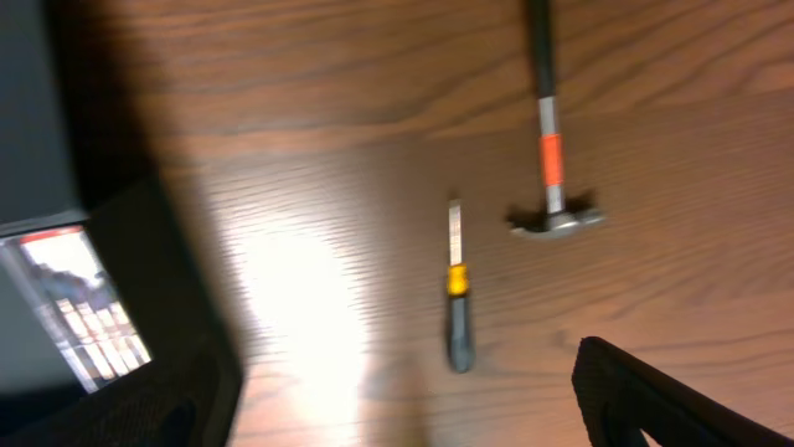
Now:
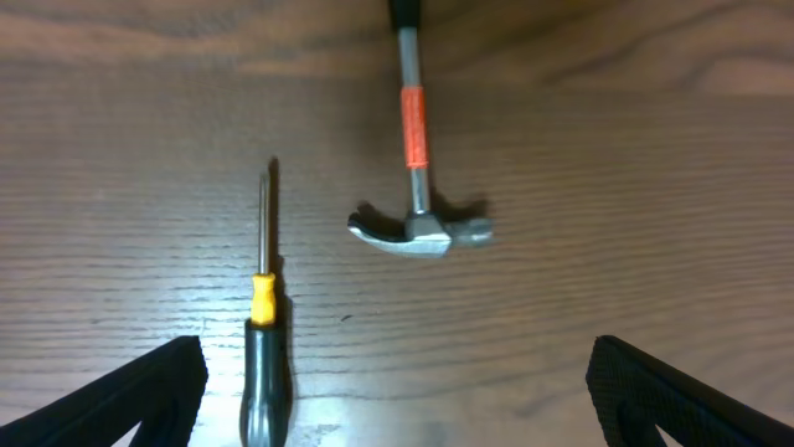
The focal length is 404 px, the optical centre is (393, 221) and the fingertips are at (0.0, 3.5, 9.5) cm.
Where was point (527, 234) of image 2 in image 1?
[621, 208]
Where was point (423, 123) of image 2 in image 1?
[560, 156]
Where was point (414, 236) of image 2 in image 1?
[552, 227]
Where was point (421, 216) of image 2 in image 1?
[556, 215]
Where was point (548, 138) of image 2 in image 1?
[637, 144]
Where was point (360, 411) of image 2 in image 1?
[513, 331]
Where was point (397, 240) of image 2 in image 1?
[540, 230]
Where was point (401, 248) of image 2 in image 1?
[542, 235]
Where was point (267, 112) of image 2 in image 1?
[449, 160]
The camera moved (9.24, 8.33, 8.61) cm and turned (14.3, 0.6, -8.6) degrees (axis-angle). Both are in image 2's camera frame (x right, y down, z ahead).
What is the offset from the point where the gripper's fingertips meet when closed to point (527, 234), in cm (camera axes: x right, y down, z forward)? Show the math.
Same point in image 1: (621, 208)
Lens distortion: small
Without the rotation = (621, 208) rotated by (-14.3, -0.6, 8.6) degrees = (615, 345)
Disparity in y = 345 − 234 = 111 px
Pixels from centre = 345 − 221 = 124 px
Depth = (focal length × move down − pixels from centre × move ahead) / disparity = (404 × 8.33 − 124 × 8.61) / 111 = (3365.32 − 1067.64) / 111 = 2297.68 / 111 = 20.7 cm
Right of the camera = (x − centre x) × depth / focal length = (527 − 393) × 20.7 / 404 = 6.9 cm
Down from the camera = (y − centre y) × depth / focal length = (234 − 221) × 20.7 / 404 = 0.7 cm
From the fingertips = (right, down, depth) − fingertips = (6.9, 0.7, 20.7) − (0.0, 3.5, 9.5) = (6.9, -2.8, 11.2) cm
Would closing now pinch that exact spot? no
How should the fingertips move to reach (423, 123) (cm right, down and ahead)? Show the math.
Same point in image 1: (560, 156)
Lens distortion: small
Without the rotation = (560, 156) rotated by (-14.3, -0.6, 8.6) degrees = (555, 282)
Disparity in y = 282 − 123 = 159 px
Pixels from centre = 282 − 221 = 61 px
Depth = (focal length × move down − pixels from centre × move ahead) / disparity = (404 × 8.33 − 61 × 8.61) / 159 = (3365.32 − 525.21) / 159 = 2840.11 / 159 = 17.9 cm
Right of the camera = (x − centre x) × depth / focal length = (423 − 393) × 17.9 / 404 = 1.3 cm
Down from the camera = (y − centre y) × depth / focal length = (123 − 221) × 17.9 / 404 = -4.3 cm
From the fingertips = (right, down, depth) − fingertips = (1.3, -4.3, 17.9) − (0.0, 3.5, 9.5) = (1.3, -7.8, 8.4) cm
Would closing now pinch that exact spot? no
